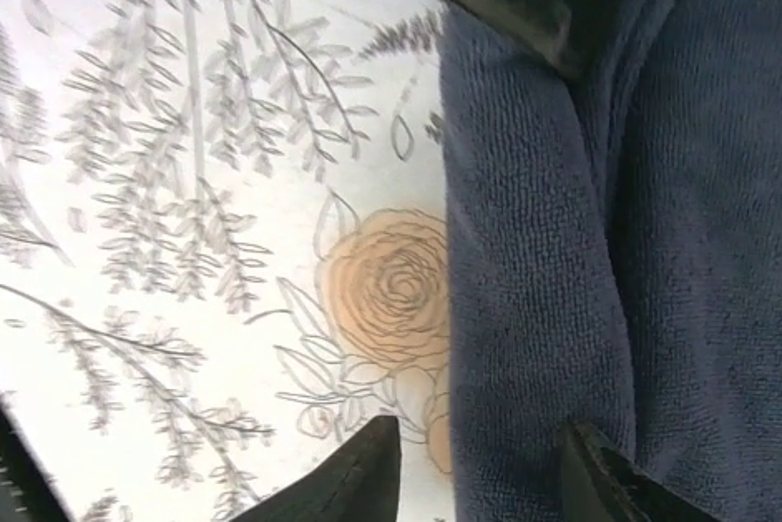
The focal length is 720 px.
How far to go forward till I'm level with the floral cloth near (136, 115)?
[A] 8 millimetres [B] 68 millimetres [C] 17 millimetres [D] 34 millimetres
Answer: B
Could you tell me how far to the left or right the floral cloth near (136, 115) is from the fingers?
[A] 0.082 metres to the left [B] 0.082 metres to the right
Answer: A
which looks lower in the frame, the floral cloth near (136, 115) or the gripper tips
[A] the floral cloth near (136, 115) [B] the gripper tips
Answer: B
